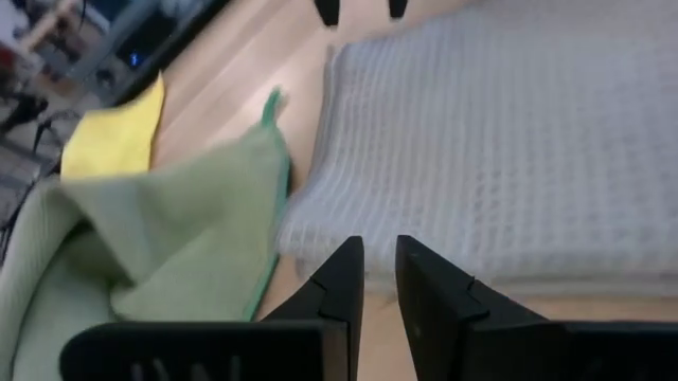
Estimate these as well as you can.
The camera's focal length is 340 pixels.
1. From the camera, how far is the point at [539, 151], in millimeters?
Approximately 155 mm.
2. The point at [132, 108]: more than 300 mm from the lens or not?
Yes.
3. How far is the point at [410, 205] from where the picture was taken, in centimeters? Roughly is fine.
Approximately 18 cm.
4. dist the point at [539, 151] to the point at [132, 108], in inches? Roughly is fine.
Approximately 19 in.
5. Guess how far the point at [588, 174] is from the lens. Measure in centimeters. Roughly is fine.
Approximately 14 cm.
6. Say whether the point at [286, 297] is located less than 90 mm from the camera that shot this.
No.
